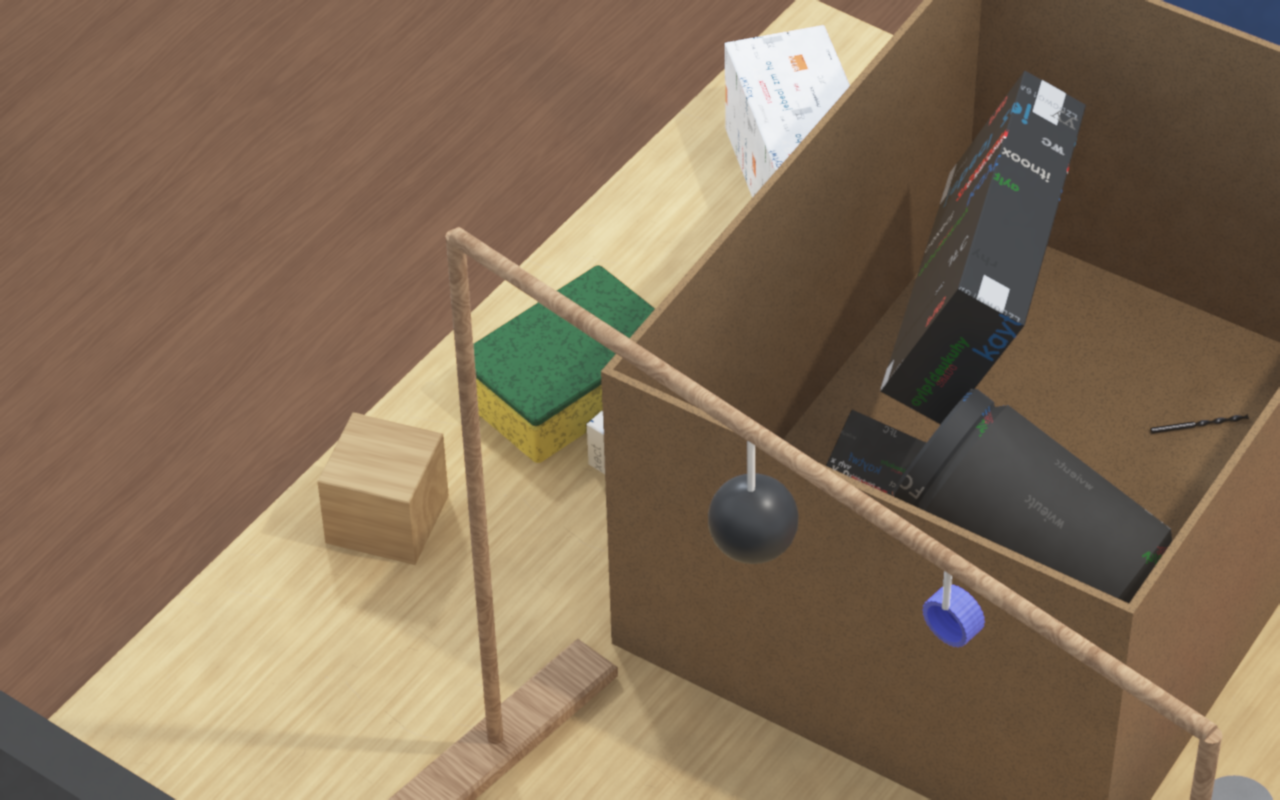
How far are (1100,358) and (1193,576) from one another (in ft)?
1.146

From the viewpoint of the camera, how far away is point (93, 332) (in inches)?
126.41

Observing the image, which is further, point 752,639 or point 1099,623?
point 752,639

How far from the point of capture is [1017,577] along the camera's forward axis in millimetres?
1707

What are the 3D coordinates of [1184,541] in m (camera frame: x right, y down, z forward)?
(0.263, 0.068, 1.707)

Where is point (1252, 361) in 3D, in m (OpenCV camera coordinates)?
(0.360, -0.023, 2.080)

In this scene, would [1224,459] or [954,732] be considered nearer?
[954,732]

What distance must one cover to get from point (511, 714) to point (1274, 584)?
0.421 metres

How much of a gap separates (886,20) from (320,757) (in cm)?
172.6

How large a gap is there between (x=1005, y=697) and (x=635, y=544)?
22.1cm

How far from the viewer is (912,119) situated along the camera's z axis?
202.1 centimetres

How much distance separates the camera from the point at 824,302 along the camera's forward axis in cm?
201.5

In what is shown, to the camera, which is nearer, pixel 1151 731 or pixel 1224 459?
pixel 1151 731

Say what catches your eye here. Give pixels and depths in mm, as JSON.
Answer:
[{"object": "sponge", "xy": [552, 365], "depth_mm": 2039}]

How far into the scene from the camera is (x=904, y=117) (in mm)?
2009

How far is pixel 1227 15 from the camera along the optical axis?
239.9cm

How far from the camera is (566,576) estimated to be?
6.504 ft

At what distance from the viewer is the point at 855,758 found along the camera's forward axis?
188.9 cm
